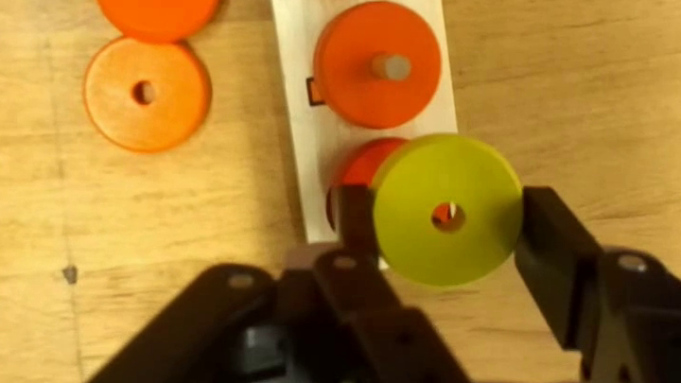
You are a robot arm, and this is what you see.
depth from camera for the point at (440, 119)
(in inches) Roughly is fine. about 9 inches
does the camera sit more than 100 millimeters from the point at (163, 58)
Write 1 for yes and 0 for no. 1
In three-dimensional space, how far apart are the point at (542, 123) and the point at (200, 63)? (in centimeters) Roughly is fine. about 12 centimeters
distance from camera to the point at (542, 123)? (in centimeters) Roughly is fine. about 24 centimeters
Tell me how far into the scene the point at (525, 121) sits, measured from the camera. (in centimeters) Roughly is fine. about 24 centimeters
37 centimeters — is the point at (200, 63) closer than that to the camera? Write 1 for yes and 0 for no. 1
